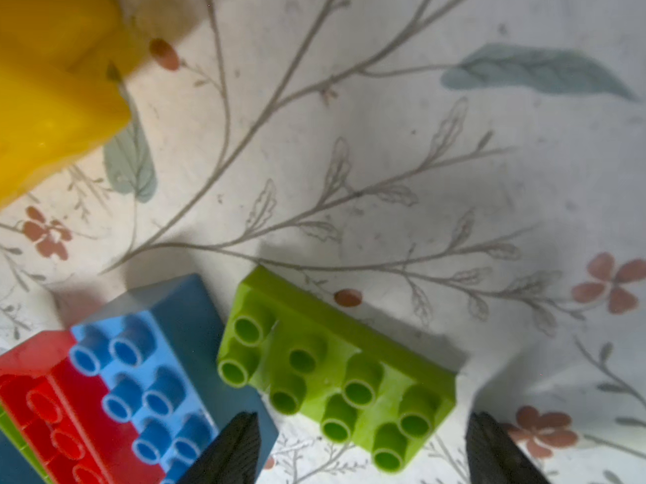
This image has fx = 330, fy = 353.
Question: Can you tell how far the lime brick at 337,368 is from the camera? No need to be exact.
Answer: Roughly 9 centimeters from the viewpoint.

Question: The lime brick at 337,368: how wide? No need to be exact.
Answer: Something like 3 centimeters.

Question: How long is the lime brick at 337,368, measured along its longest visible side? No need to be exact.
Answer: I'd guess 6 centimeters.

